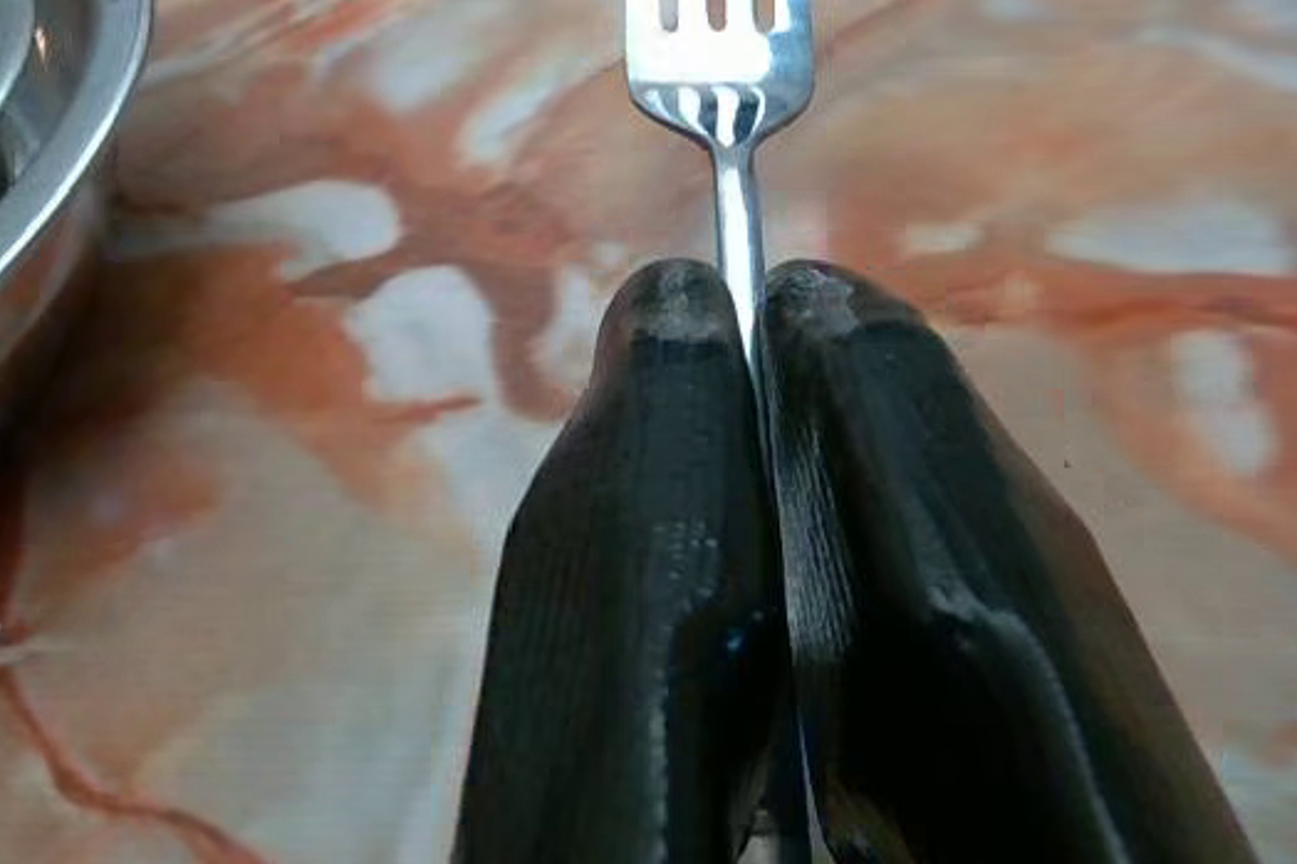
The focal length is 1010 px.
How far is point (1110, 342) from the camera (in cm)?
14.5
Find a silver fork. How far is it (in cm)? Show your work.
Location: (728, 82)
Edge pixels: (629, 76), (812, 67)
Apparent size = sqrt((812 - 629)^2 + (76 - 67)^2) = 183 px
Actual size ≈ 2.5 cm
Depth = focal length * actual size / apparent size = 1010 * 2.5 / 183 = 13.8 cm
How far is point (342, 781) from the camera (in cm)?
11.5
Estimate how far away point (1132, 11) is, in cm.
19.9
